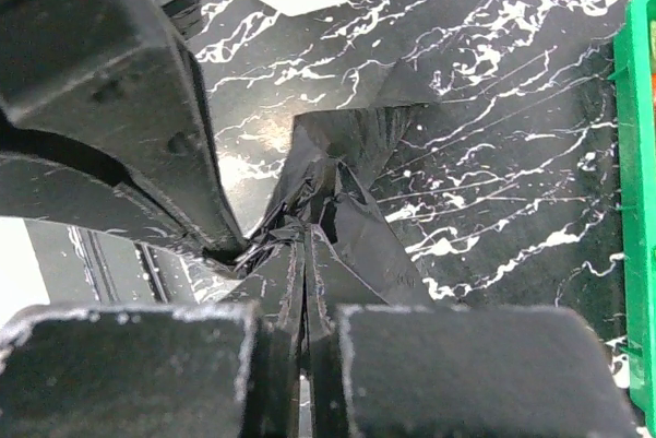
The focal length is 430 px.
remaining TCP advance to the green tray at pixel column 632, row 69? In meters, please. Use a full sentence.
Along the tool axis, the green tray at pixel column 632, row 69 sits beyond the tool tip by 0.219 m.
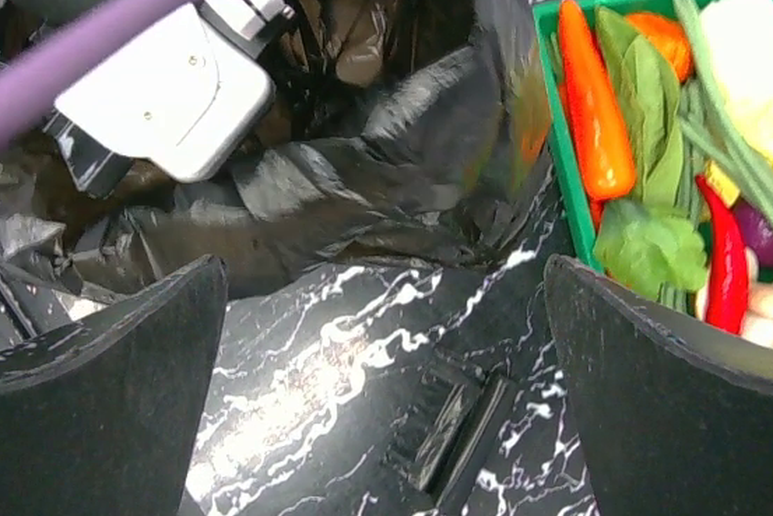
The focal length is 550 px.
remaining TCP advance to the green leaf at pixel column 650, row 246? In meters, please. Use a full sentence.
Along the tool axis, the green leaf at pixel column 650, row 246 sits beyond the tool tip by 0.177 m.
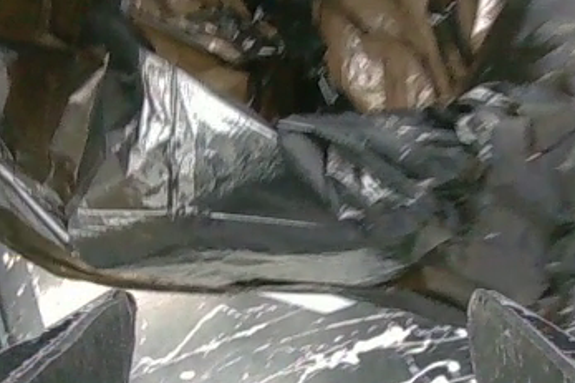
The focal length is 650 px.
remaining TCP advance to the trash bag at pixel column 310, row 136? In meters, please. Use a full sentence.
Along the tool axis, the trash bag at pixel column 310, row 136 sits beyond the tool tip by 0.037 m.
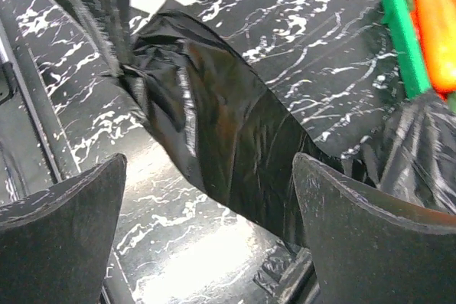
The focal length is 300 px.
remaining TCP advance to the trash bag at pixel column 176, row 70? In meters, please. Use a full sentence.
Along the tool axis, the trash bag at pixel column 176, row 70 sits beyond the tool tip by 0.064 m.
